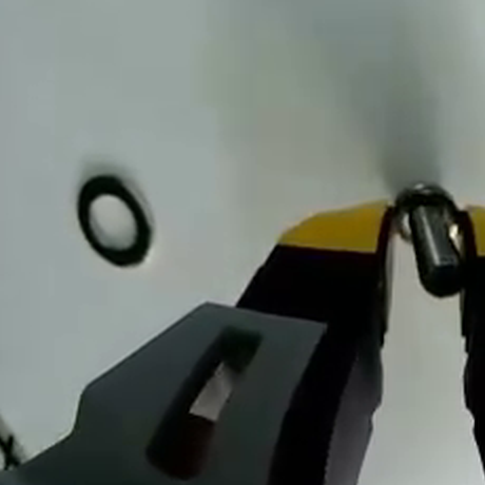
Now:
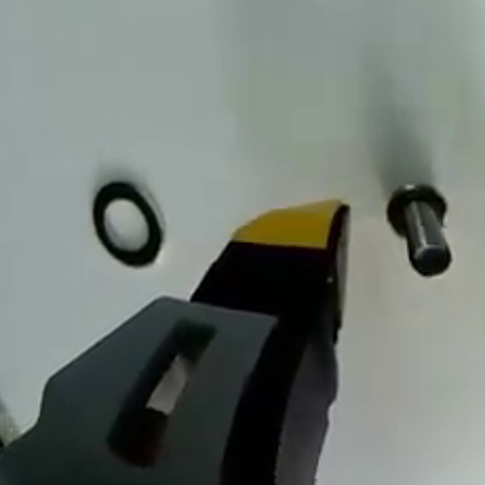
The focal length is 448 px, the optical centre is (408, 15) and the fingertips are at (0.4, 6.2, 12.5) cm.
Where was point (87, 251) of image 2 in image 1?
[72, 248]
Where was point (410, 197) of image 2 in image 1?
[418, 199]
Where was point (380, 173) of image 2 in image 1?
[385, 173]
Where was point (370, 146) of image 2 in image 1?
[375, 143]
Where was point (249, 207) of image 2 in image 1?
[259, 208]
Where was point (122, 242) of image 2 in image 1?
[109, 240]
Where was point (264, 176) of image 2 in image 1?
[255, 175]
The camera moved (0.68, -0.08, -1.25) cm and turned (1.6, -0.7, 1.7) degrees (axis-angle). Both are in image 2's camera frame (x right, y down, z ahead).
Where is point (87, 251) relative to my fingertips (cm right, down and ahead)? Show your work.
In image 1: (72, 248)
Lens distortion: significant, but it mostly cancels in the depth
Corrected for the turn = (72, 248) rotated by (-1.6, 0.7, -1.7) degrees = (83, 272)
Shift in y = 272 − 251 = 21 px
Pixels from centre = 272 − 15 = 257 px
Depth = (focal length × move down − pixels from centre × move ahead) / shift = (448 × (-0.08) − 257 × (-1.25)) / 21 = (-35.84 − (-321.25)) / 21 = 285.41 / 21 = 13.6 cm
Right of the camera ≈ -13.9 cm
Down from the camera ≈ 10.2 cm
From the fingertips = (right, down, depth) − fingertips = (-13.9, 10.2, 13.6) − (0.4, 6.2, 12.5) = (-14.3, 4.0, 1.1) cm
Would the fingertips close on that exact spot? no
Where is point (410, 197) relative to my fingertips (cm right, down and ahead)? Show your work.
In image 1: (418, 199)
Lens distortion: too large to triangulate
Depth by eye ≈ 14.0 cm
Right of the camera ≈ 0.0 cm
Down from the camera ≈ 6.0 cm
From the fingertips = (right, down, depth) − fingertips = (0.0, 6.0, 14.0) − (0.4, 6.2, 12.5) = (-0.4, -0.2, 1.5) cm
Would the fingertips close on that exact spot? maybe
